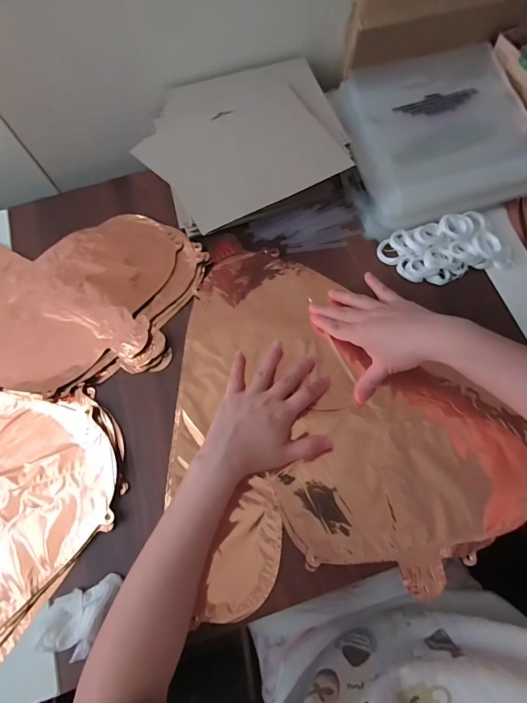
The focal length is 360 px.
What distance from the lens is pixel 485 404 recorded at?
0.368 metres

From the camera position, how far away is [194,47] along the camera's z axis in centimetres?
53.4

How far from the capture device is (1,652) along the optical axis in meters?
0.326

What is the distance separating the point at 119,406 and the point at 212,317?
0.145 meters

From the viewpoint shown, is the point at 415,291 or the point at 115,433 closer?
the point at 115,433

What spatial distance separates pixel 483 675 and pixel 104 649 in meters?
0.280

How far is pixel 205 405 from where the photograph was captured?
1.306ft

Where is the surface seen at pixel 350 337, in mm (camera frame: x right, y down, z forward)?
(96, -14, 388)

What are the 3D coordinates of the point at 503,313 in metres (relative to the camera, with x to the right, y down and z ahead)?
(0.285, -0.043, 0.413)

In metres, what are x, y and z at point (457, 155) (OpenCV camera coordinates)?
(0.241, -0.241, 0.451)

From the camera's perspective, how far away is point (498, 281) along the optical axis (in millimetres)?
426

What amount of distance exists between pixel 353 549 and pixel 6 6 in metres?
0.673

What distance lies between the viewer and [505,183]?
0.445 metres

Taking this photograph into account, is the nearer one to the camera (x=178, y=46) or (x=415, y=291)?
(x=415, y=291)

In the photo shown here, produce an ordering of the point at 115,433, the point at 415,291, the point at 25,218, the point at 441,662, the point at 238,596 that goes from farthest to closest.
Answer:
1. the point at 25,218
2. the point at 415,291
3. the point at 115,433
4. the point at 238,596
5. the point at 441,662

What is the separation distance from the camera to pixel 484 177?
1.466 feet

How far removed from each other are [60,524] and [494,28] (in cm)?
77.7

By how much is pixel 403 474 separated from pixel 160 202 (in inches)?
17.94

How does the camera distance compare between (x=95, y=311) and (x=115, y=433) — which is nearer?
(x=115, y=433)

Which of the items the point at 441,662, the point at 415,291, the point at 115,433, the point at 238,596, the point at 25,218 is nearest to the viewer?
the point at 441,662

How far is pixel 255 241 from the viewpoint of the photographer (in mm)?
476

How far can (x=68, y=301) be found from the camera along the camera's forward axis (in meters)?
0.461

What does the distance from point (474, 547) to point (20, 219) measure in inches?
26.66
